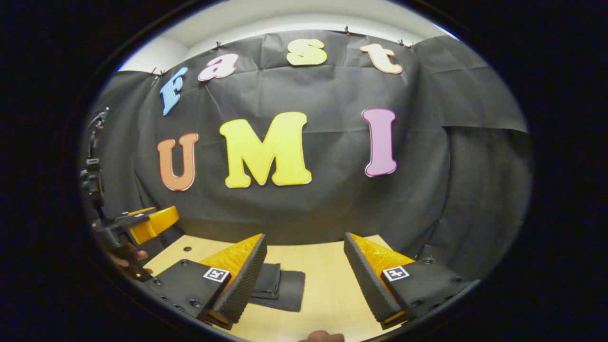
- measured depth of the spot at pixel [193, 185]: 59.2 cm
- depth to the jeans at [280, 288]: 36.6 cm
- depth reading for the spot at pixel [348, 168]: 57.5 cm
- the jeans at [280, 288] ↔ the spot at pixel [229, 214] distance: 42.3 cm
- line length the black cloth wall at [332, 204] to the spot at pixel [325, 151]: 24.2 cm
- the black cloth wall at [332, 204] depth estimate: 60.2 cm
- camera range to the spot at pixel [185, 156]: 57.5 cm
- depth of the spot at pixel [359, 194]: 59.8 cm
